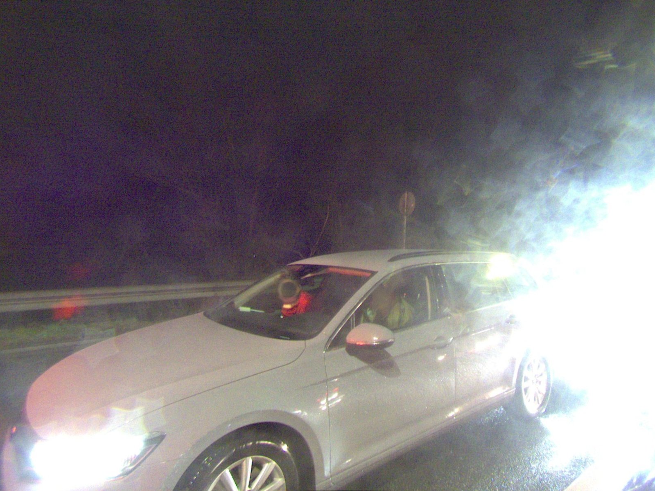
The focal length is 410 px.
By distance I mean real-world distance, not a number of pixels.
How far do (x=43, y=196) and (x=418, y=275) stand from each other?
91.4 metres

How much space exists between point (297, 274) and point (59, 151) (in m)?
13.3

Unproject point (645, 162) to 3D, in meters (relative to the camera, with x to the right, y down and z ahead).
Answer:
(28.09, -7.04, 34.66)

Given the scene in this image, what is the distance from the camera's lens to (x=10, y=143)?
2120 centimetres

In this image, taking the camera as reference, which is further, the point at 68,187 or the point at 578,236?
the point at 578,236

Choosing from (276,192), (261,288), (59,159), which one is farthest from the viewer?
(276,192)

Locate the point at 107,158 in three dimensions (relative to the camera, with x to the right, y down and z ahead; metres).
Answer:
(-8.94, -3.40, 16.94)

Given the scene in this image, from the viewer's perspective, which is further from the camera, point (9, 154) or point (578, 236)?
point (578, 236)

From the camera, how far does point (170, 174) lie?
619 inches

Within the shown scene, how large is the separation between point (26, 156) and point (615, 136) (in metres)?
52.8

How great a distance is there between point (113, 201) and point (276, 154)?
6.31 metres

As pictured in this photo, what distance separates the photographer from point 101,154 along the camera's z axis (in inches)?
568

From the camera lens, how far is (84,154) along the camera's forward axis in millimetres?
14131

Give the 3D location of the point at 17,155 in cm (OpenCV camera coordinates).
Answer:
(-1602, -447, 2174)

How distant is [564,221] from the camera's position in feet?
98.7

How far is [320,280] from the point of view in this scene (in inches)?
134

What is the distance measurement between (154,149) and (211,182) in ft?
15.0

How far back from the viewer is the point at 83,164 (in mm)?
14163

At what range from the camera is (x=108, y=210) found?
52.4 feet

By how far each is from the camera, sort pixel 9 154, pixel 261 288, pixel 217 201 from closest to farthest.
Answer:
1. pixel 261 288
2. pixel 217 201
3. pixel 9 154

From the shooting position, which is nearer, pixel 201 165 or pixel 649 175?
pixel 201 165

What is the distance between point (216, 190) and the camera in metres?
18.2

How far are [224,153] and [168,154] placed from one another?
7.19 ft
